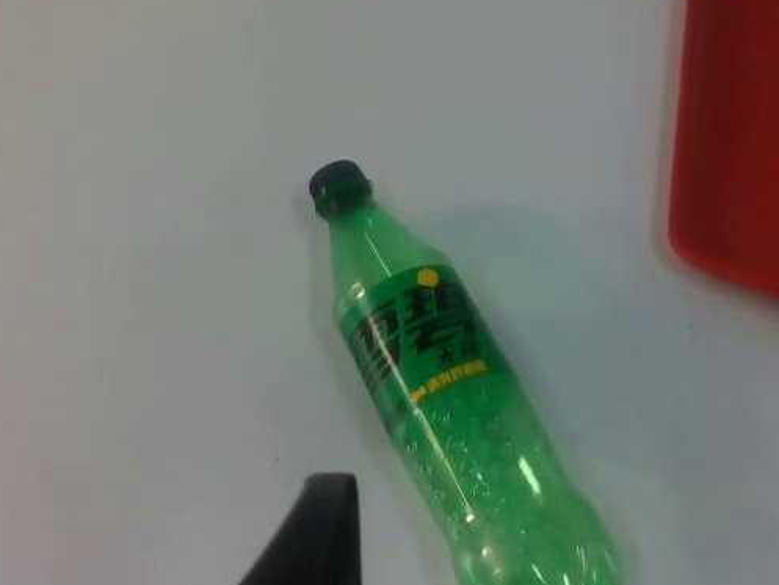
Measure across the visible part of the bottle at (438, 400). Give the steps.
Actual size ≈ 5.9 cm
Opposite edges: (388, 430), (507, 361)
Size in pixels = √((507 - 388)² + (430 - 361)²) = 138 px
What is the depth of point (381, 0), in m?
0.598
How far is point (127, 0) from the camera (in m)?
0.594
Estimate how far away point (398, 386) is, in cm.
40.7
